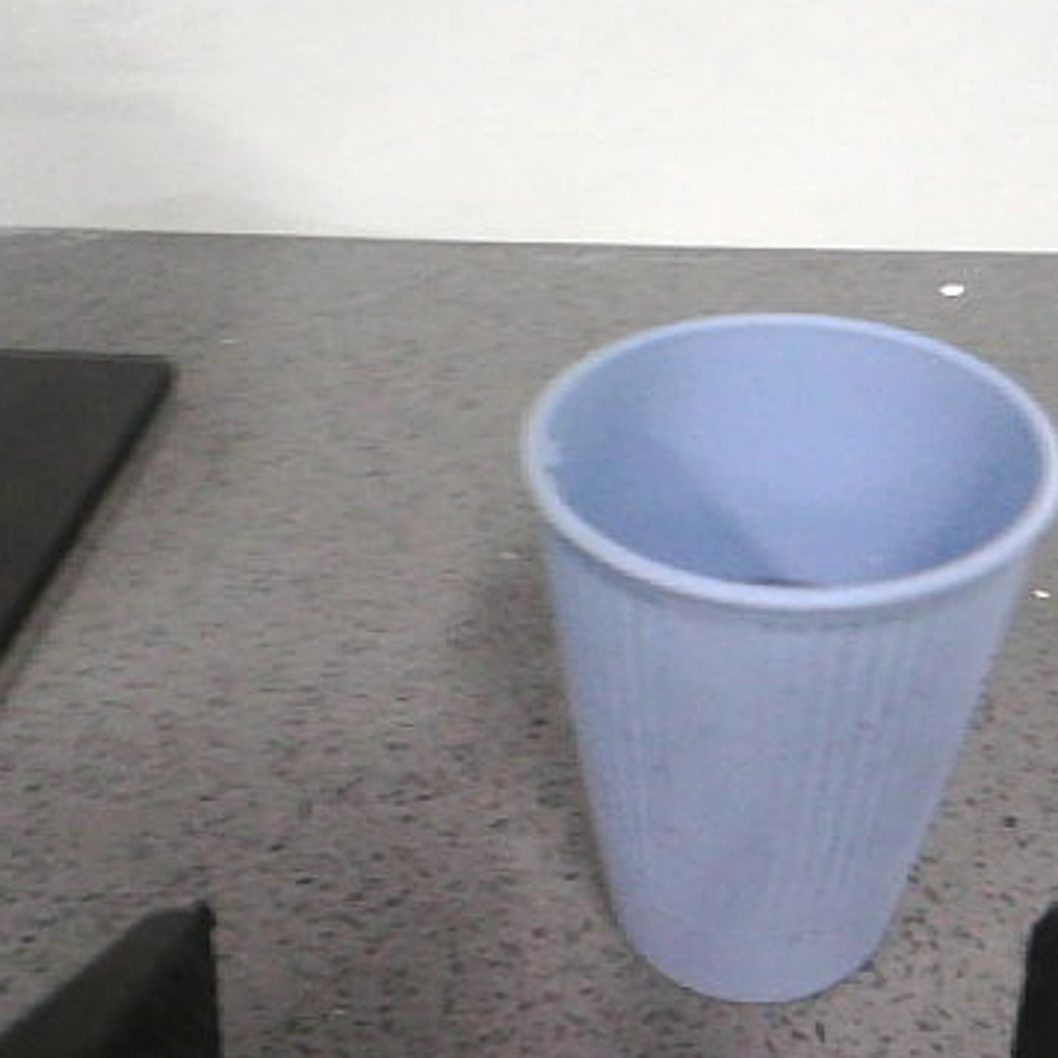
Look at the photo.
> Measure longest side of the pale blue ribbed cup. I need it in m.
0.114 m
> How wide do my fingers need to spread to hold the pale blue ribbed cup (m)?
0.070 m
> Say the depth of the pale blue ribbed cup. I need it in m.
0.267 m
